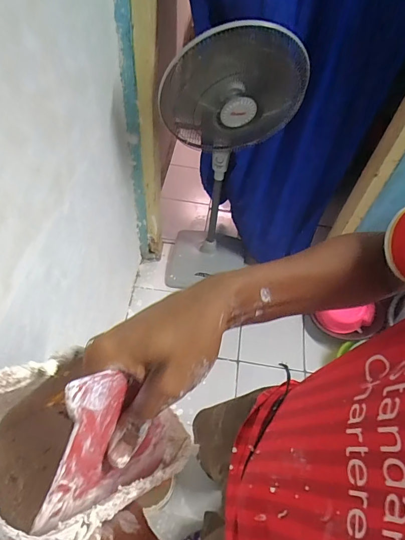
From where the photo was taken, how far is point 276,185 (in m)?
1.616

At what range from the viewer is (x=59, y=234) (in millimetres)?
882

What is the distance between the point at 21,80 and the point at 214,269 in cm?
129.3

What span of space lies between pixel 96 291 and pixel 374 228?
3.529 ft

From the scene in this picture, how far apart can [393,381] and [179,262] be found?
1.534 m

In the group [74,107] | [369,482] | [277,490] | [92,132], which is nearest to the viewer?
[369,482]

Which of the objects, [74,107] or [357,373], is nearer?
[357,373]

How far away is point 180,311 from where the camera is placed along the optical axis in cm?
25.2

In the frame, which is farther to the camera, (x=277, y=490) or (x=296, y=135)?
(x=296, y=135)

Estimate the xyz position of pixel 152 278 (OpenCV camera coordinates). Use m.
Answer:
(-0.239, 0.042, 1.785)

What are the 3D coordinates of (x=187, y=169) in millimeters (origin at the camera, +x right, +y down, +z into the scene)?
(-85, -560, 2075)

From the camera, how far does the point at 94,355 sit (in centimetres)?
22.7

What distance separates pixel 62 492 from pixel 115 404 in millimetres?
52

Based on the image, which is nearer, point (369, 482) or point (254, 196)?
point (369, 482)

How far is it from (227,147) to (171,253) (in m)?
0.713

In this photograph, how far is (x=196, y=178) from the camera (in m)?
2.122

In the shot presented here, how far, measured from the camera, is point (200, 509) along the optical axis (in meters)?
1.319

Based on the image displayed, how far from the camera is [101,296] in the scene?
3.902 feet

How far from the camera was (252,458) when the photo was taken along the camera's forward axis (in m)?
0.491

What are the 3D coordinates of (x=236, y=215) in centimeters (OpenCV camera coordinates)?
(17.7, -28.0, 191.3)

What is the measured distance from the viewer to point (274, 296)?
0.300m

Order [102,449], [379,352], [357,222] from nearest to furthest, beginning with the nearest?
[102,449] → [379,352] → [357,222]

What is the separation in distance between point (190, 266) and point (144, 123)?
2.466 feet
